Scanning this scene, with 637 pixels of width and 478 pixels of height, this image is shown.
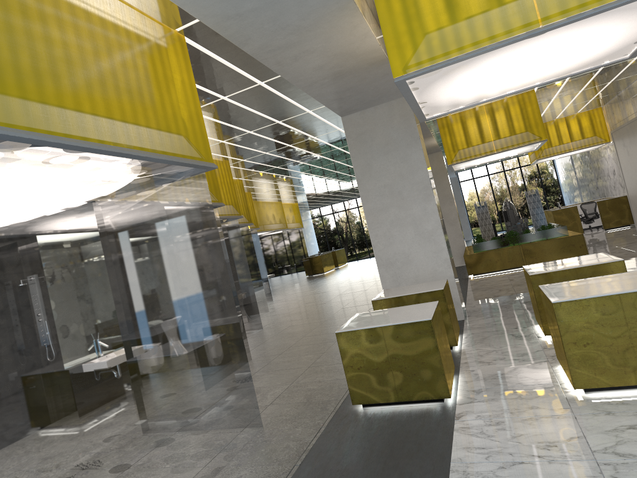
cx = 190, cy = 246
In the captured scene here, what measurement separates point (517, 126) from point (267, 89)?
11.7m

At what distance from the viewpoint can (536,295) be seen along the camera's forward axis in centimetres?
890

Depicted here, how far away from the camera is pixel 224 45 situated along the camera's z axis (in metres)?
8.65

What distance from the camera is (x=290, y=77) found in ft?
30.4

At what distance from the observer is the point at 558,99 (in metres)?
20.8

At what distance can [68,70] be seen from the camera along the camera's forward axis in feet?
17.5

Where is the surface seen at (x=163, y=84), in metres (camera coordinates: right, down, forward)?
(-0.34, -2.16, 7.08)

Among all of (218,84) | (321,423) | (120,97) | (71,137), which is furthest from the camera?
(218,84)

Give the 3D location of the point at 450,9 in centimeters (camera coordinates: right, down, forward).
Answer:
(300, -273, 608)

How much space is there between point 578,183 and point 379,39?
35669 mm

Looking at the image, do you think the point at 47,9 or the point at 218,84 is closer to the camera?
the point at 47,9

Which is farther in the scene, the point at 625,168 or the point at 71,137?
the point at 625,168

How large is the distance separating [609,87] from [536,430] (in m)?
21.3

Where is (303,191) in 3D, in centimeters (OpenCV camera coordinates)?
(730, -357, 3401)

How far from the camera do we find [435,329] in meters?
7.04

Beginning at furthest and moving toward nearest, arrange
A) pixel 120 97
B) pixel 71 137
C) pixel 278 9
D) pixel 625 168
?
pixel 625 168
pixel 278 9
pixel 120 97
pixel 71 137

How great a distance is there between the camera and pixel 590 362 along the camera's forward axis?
20.2 feet

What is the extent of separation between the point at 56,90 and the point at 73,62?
53 cm

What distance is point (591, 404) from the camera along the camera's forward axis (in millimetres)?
5962

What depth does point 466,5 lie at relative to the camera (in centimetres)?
600

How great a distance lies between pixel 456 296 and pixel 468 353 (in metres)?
3.33

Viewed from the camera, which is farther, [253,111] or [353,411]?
[253,111]

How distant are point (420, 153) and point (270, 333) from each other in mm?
7079
